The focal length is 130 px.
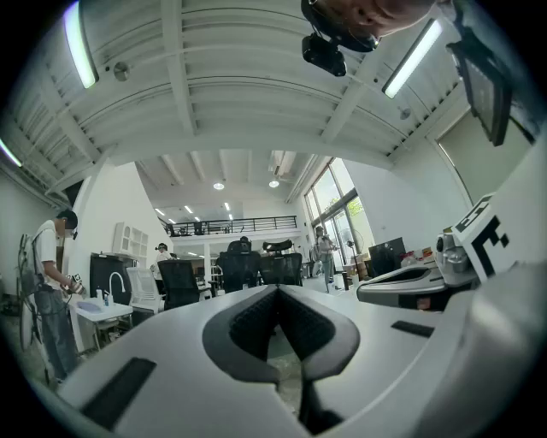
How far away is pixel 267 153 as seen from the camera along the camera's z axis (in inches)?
193.11

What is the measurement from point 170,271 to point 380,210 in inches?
161.22

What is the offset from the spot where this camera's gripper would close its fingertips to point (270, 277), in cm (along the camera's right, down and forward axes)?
(-5.0, 59.5, 128.6)

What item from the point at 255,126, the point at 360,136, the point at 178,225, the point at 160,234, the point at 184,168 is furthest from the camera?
the point at 178,225

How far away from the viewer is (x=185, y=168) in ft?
16.860

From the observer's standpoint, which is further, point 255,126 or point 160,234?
point 160,234

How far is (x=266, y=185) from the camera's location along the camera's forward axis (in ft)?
22.171

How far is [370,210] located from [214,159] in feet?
19.994

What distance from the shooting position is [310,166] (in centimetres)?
452.0

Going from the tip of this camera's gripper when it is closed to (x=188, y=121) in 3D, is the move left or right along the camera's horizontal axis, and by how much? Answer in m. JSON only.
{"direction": "left", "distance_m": 0.964}

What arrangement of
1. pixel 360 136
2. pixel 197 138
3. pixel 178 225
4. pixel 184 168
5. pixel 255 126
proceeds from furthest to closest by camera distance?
pixel 178 225 > pixel 184 168 > pixel 360 136 > pixel 255 126 > pixel 197 138

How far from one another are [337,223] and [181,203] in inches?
283.38

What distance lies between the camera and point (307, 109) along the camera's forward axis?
52.67 inches

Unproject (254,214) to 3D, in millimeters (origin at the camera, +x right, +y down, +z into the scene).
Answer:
(-998, -307, 6409)

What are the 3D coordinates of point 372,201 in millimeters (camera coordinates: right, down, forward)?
(2504, -486, 2835)

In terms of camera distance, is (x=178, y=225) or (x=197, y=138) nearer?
(x=197, y=138)

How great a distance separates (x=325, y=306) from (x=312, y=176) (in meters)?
5.525

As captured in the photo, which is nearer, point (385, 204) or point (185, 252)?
point (385, 204)

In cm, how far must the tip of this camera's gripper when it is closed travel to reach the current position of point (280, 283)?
146.3

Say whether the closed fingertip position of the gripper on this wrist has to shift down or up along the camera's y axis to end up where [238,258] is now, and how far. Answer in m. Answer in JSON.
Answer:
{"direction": "down", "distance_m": 0.373}

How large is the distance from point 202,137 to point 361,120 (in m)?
2.231

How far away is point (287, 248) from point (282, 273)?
11.45 inches

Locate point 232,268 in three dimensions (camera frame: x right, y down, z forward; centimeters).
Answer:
(-45.2, 52.4, 133.6)

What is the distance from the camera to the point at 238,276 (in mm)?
1364

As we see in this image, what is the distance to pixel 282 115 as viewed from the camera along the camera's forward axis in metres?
1.371

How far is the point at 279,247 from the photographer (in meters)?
1.349

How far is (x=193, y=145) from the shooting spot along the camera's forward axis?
1.307m
